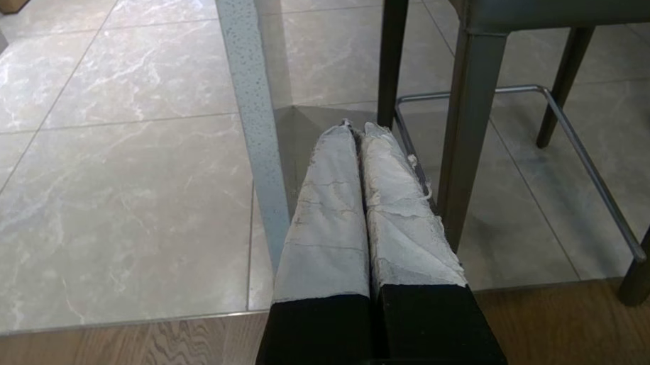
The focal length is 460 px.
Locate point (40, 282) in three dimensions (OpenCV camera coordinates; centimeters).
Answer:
(-56.4, 19.8, 90.5)

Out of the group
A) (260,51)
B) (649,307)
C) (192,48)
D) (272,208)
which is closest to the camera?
(260,51)

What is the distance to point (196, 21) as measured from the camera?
170.5 centimetres

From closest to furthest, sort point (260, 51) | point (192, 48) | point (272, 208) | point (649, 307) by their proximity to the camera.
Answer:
point (260, 51), point (272, 208), point (649, 307), point (192, 48)

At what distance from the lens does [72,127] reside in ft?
4.158

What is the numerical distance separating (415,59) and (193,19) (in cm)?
86.2

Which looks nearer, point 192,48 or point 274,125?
point 274,125

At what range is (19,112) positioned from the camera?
1.336m

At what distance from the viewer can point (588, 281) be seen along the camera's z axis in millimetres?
874

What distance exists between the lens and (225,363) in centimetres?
78.3

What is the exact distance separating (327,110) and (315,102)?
2.06 inches

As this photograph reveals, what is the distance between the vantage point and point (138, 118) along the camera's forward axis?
4.224 feet

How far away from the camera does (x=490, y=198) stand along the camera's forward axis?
102.5cm

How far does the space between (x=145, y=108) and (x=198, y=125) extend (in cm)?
19.3

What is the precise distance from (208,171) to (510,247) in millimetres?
696

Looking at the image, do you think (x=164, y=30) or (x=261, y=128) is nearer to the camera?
(x=261, y=128)

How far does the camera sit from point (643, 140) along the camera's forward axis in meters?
1.135

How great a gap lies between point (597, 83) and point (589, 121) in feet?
0.623

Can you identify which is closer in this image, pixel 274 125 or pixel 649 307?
pixel 274 125

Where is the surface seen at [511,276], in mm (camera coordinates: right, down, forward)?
(352, 178, 886)

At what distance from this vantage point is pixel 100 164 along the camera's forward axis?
114.9 centimetres

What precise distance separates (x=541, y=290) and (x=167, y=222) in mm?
763

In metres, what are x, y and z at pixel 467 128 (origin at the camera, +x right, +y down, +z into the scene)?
(0.165, -0.063, 0.539)
